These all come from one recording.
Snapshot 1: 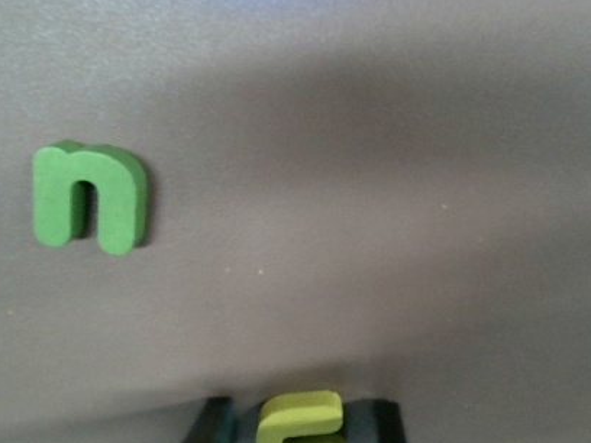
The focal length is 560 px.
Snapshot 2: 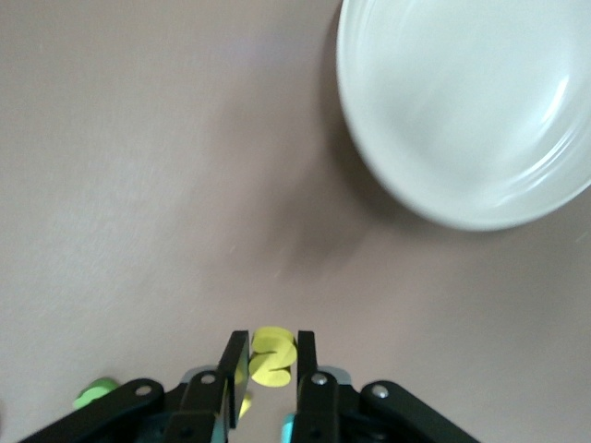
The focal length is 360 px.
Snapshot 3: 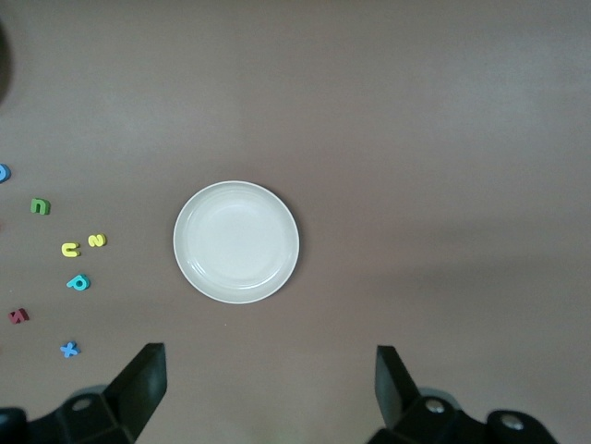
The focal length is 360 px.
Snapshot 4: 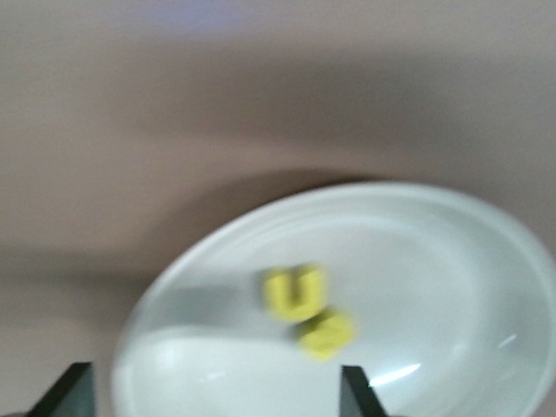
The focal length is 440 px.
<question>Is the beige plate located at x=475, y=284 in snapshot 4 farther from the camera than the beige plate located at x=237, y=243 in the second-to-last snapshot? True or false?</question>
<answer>False.</answer>
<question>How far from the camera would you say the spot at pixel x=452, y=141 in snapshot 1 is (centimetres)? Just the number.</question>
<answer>13.3</answer>
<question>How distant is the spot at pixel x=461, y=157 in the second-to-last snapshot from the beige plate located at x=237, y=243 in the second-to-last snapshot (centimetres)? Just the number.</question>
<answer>38.1</answer>
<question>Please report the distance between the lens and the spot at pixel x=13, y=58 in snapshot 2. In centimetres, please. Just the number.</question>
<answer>18.9</answer>
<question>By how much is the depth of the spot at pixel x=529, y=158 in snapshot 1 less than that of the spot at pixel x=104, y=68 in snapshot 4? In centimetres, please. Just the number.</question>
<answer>2.0</answer>
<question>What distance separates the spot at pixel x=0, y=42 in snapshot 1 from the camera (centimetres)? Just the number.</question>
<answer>13.1</answer>
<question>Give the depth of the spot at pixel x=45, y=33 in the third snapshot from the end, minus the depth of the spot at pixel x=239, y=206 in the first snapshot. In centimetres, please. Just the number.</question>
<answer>4.8</answer>
